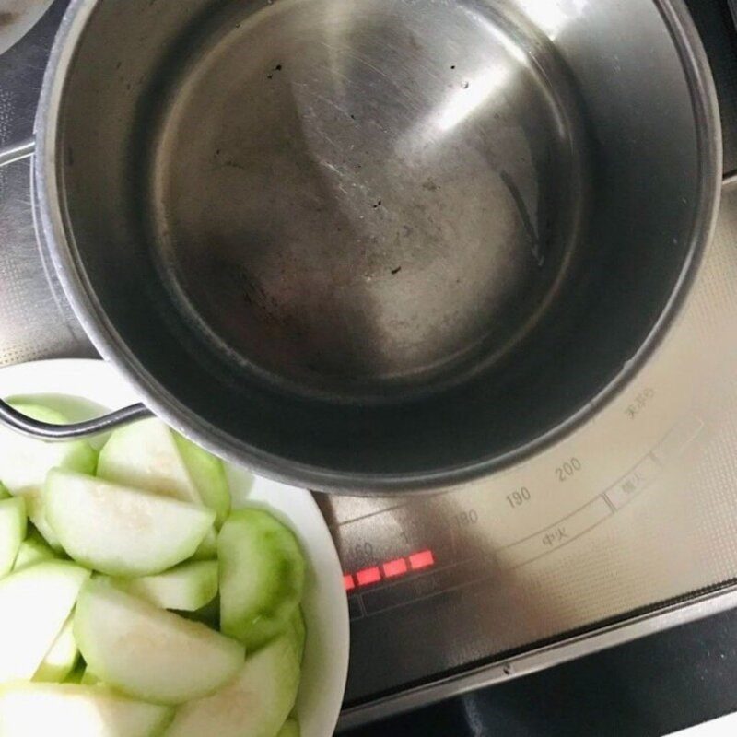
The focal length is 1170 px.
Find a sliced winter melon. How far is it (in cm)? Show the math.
Position in the image: (121, 524)
Edge pixels: (45, 506), (198, 544)
Size in pixels = √((198 - 45)² + (544 - 506)²) = 158 px
True size ≈ 6.3 cm
Distance = focal length × true size / size in pixels = 1170 × 6.3 / 158 = 46.7 cm
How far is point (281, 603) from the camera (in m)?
0.47
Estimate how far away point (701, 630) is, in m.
0.51
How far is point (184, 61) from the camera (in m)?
0.52
